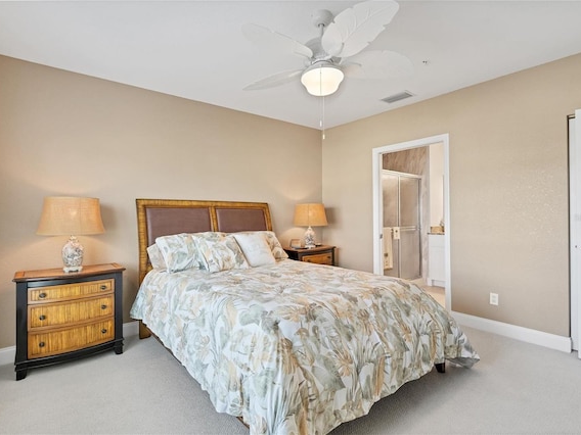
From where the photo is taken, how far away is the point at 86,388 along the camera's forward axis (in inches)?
92.7

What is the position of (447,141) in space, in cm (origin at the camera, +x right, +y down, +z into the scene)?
(183, -89, 383)

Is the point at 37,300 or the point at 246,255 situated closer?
the point at 37,300

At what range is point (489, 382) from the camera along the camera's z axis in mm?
2449

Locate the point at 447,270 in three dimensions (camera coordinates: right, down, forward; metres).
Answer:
(1.85, 0.62, 3.86)

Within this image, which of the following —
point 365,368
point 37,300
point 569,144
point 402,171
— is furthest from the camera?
point 402,171

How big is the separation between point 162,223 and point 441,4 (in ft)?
10.4

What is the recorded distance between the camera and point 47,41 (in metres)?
2.58

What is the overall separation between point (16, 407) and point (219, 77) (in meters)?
3.14

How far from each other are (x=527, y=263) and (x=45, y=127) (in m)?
4.85

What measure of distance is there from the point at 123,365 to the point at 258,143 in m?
3.10

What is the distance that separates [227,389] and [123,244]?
227cm

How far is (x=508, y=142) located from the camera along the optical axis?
11.1 ft

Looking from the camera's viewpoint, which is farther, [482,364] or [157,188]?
[157,188]

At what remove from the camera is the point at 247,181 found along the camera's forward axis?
442 centimetres

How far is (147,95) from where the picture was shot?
358 centimetres

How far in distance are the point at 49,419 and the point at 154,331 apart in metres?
0.92

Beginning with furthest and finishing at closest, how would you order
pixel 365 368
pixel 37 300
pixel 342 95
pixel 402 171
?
pixel 402 171, pixel 342 95, pixel 37 300, pixel 365 368

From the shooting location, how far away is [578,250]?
9.56 feet

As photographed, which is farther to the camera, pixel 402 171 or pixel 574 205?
pixel 402 171

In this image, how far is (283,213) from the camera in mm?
4850

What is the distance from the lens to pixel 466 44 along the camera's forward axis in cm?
272

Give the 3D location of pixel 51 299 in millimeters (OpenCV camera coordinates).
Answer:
(-1946, 670, 2589)
